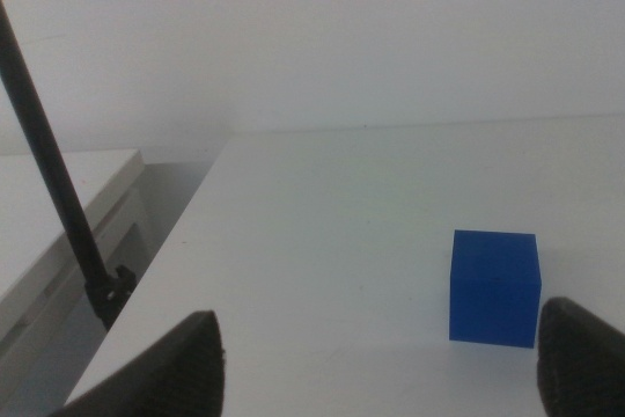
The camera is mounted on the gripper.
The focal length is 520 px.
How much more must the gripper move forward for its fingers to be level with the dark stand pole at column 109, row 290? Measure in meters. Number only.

0.297

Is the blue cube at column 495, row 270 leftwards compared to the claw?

no

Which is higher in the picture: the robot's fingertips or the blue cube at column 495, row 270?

the blue cube at column 495, row 270

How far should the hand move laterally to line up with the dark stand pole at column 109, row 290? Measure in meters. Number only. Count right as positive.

-0.225

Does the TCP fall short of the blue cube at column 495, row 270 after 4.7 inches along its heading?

yes

